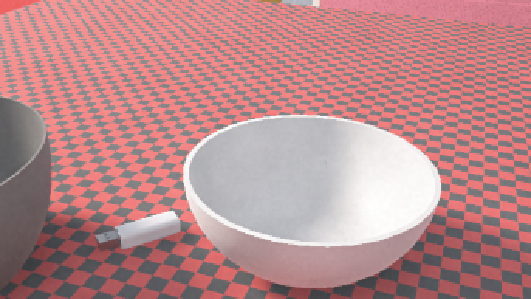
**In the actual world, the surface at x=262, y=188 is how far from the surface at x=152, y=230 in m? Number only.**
0.08

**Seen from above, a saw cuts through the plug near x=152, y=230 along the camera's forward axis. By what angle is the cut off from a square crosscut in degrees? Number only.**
30

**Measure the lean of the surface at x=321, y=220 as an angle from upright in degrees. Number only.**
86

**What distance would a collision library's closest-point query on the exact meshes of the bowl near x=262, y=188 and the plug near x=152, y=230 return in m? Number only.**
0.02

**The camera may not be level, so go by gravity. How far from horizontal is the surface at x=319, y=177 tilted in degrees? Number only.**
50

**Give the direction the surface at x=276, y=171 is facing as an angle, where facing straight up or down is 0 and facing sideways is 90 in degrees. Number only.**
54

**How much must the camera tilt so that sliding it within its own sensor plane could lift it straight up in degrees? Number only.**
28

